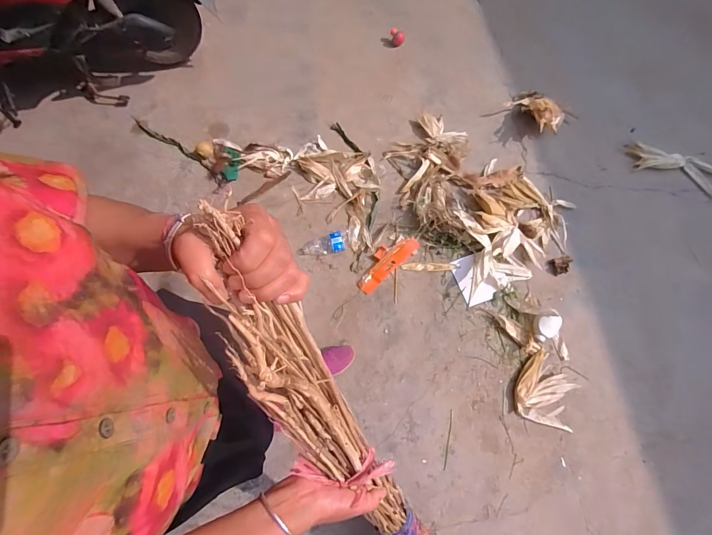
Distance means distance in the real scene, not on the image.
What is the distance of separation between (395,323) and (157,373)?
113.7cm

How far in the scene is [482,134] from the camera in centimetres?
170.2

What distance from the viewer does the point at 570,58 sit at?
74.17 inches

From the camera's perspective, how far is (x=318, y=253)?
59.12 inches

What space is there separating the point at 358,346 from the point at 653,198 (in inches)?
57.26

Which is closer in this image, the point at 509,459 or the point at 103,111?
the point at 509,459

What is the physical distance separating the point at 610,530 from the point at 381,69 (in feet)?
6.941

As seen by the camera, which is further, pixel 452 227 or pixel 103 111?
pixel 103 111

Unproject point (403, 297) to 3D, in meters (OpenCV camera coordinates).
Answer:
(0.183, 0.115, 1.432)

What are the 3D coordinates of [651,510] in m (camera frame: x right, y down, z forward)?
(0.952, 0.780, 1.185)

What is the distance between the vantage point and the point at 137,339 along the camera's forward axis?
11.92 inches

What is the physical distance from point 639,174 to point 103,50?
2.502 metres

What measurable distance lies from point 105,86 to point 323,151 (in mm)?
1286

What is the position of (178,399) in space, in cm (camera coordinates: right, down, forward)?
(-16.0, 11.9, 33.3)

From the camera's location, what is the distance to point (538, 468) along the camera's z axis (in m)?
1.226

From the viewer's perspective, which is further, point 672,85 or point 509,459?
point 672,85

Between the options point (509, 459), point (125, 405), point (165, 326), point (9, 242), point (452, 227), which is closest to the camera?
point (9, 242)

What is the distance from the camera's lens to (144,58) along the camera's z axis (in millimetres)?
1802

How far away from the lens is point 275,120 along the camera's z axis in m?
1.738

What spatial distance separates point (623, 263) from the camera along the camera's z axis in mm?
1546

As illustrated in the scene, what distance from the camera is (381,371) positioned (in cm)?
133.7

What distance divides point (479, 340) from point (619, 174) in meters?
1.042

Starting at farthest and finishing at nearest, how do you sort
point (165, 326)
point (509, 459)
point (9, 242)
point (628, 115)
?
point (628, 115) > point (509, 459) > point (165, 326) > point (9, 242)
